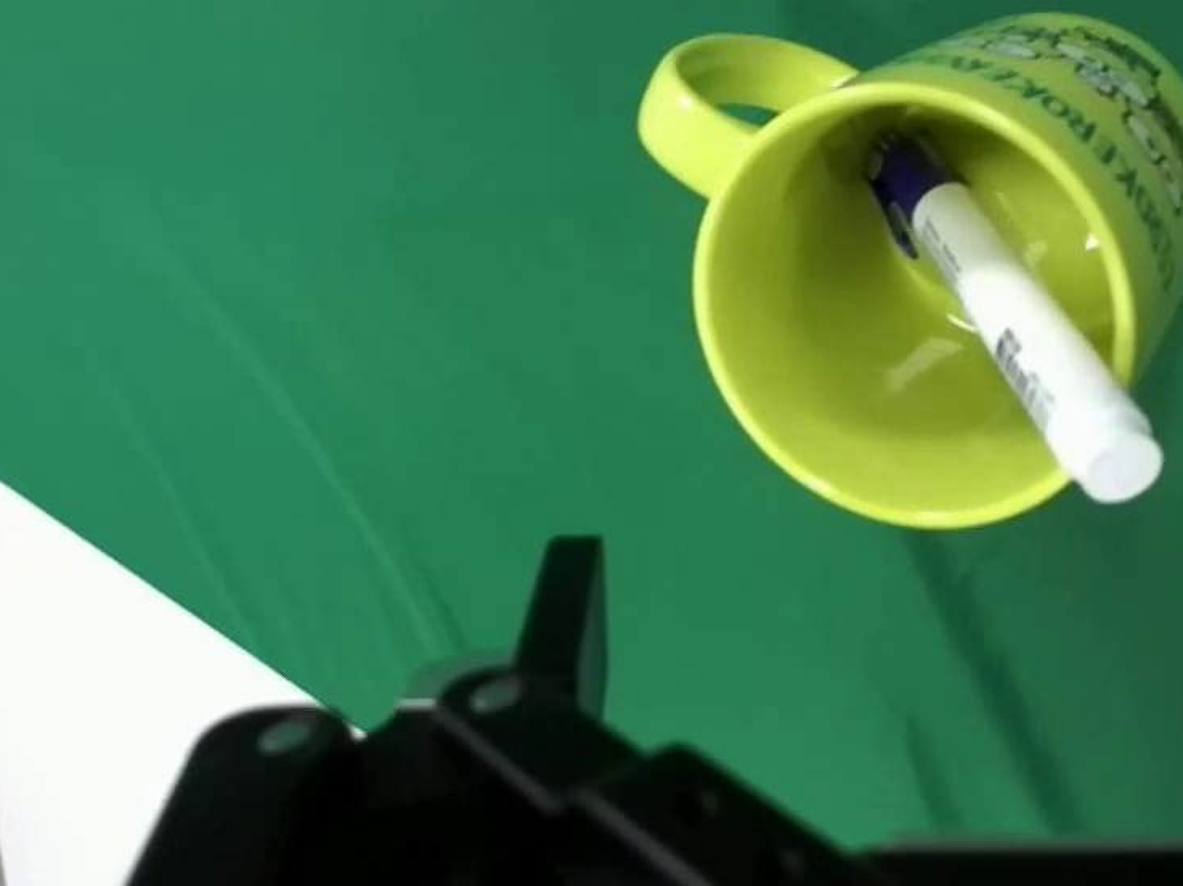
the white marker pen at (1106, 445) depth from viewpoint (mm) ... 183
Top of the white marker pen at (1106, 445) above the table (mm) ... 119
